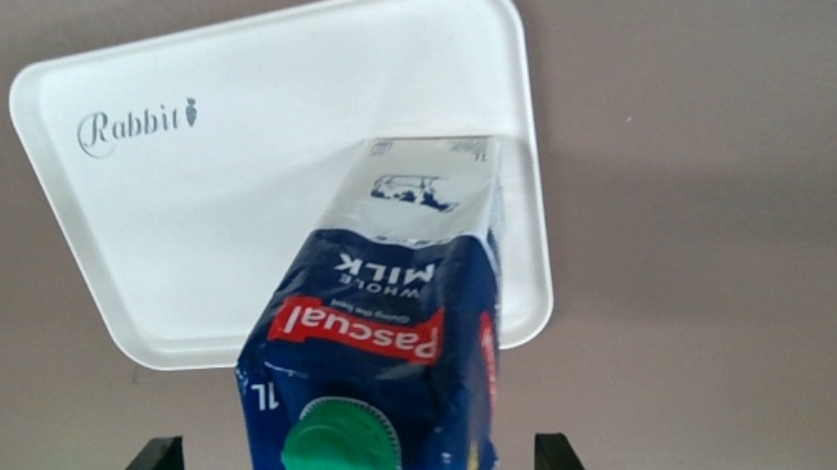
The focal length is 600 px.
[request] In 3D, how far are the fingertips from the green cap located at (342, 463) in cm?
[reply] approximately 1.5 cm
